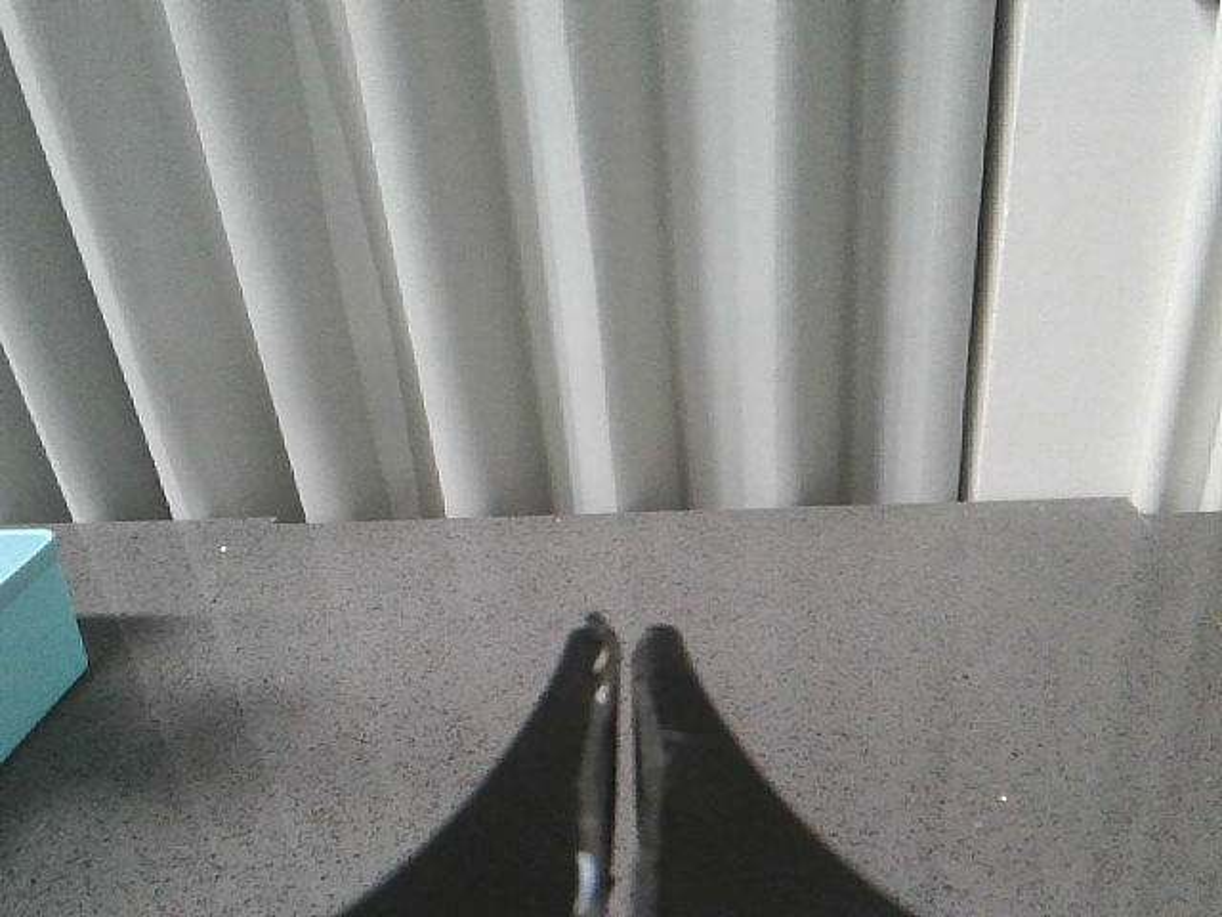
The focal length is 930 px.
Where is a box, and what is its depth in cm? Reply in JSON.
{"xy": [44, 660], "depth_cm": 59.6}
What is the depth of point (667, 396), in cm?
73.0
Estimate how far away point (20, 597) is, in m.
0.575
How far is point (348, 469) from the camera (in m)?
0.791
